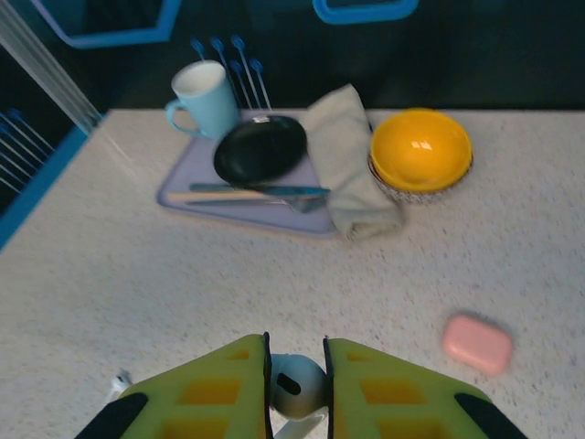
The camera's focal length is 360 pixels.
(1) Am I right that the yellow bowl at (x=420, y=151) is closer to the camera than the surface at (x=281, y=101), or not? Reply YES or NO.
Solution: YES
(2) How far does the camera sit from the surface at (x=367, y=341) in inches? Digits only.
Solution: 14.8
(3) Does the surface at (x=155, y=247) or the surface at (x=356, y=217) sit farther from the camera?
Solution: surface at (x=155, y=247)
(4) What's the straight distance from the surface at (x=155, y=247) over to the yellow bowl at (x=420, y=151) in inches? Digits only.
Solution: 15.1
